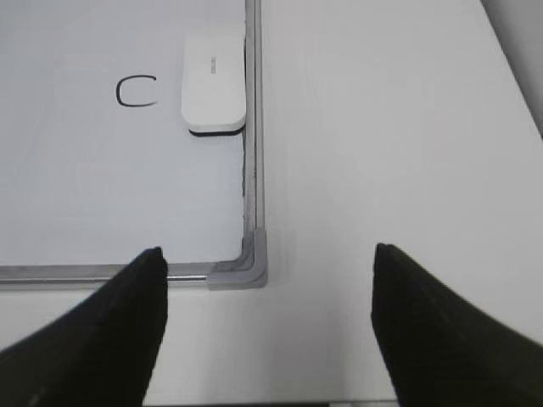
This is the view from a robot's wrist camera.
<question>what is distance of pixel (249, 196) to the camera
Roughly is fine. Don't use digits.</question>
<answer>Thirty-six centimetres.</answer>
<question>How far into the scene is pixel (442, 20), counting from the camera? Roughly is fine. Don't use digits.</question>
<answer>Fifty-one centimetres.</answer>
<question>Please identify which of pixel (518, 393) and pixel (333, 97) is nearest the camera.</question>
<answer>Pixel (518, 393).</answer>
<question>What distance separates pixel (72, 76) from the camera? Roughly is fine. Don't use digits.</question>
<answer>Forty-four centimetres.</answer>
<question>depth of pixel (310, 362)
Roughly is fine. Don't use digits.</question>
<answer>Thirty centimetres.</answer>
